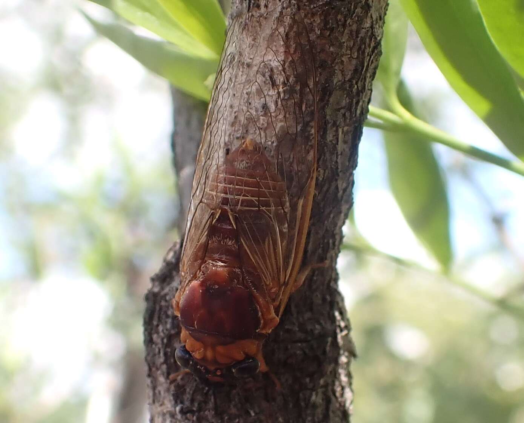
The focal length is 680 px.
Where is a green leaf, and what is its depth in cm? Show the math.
Location: (418, 188)
Edge pixels: (400, 84), (444, 268)
Size in the image = √((444 - 400)² + (268 - 84)²) = 189 px
Actual size ≈ 3.0 cm
Depth = focal length × actual size / size in the image = 680 × 3.0 / 189 = 10.8 cm
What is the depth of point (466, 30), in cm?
7.7
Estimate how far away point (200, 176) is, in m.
0.099
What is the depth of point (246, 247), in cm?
9.7
